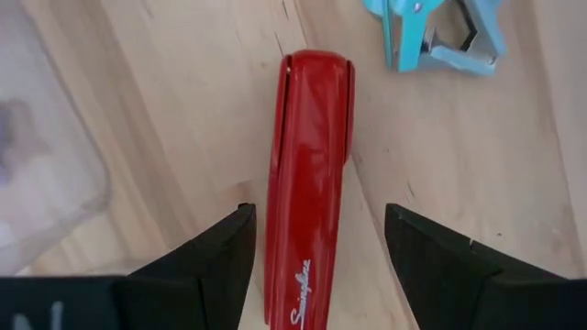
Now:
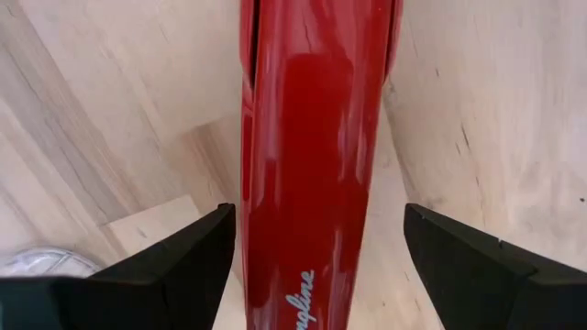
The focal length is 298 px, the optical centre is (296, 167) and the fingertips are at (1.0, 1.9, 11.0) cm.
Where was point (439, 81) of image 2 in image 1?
[389, 155]
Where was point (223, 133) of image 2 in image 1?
[254, 188]
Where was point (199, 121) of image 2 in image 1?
[239, 180]
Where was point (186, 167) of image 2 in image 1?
[230, 209]
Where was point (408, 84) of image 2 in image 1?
[369, 157]
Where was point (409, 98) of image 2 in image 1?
[370, 166]
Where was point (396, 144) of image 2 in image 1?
[366, 196]
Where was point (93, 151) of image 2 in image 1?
[173, 198]
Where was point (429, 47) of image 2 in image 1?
[381, 136]
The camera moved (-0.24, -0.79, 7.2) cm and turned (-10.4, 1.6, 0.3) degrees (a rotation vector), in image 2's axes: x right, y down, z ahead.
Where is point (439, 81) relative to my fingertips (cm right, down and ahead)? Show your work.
Match in image 1: (389, 155)
Lens distortion: small
Corrected for the turn = (389, 155) rotated by (10.4, -1.6, -0.3) degrees = (382, 100)
Parallax in x = 382 - 439 = -57 px
Pixels from centre = 382 - 296 = 86 px
Depth = (focal length × move right - pixels from centre × move ahead) / parallax = (298 × (-0.24) - 86 × 7.2) / (-57) = (-71.52 - 619.2) / (-57) = -690.72 / (-57) = 12.1 cm
Right of the camera = (x - centre x) × depth / focal length = (439 - 296) × 12.1 / 298 = 5.8 cm
Down from the camera = (y - centre y) × depth / focal length = (81 - 167) × 12.1 / 298 = -3.5 cm
From the fingertips = (right, down, depth) - fingertips = (5.8, -3.5, 12.1) - (1.0, 1.9, 11.0) = (4.8, -5.4, 1.1) cm
Would closing now pinch that exact spot? no
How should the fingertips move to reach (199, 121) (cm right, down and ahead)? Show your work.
Match in image 1: (239, 180)
Lens distortion: small
Corrected for the turn = (239, 180) rotated by (10.4, -1.6, -0.3) degrees = (230, 126)
Parallax in x = 230 - 199 = 31 px
Pixels from centre = 230 - 296 = -66 px
Depth = (focal length × move right - pixels from centre × move ahead) / parallax = (298 × (-0.24) - (-66) × 7.2) / 31 = (-71.52 - (-475.2)) / 31 = 403.68 / 31 = 13.0 cm
Right of the camera = (x - centre x) × depth / focal length = (199 - 296) × 13.0 / 298 = -4.2 cm
Down from the camera = (y - centre y) × depth / focal length = (121 - 167) × 13.0 / 298 = -2.0 cm
From the fingertips = (right, down, depth) - fingertips = (-4.2, -2.0, 13.0) - (1.0, 1.9, 11.0) = (-5.2, -3.9, 2.0) cm
Would closing now pinch that exact spot? no
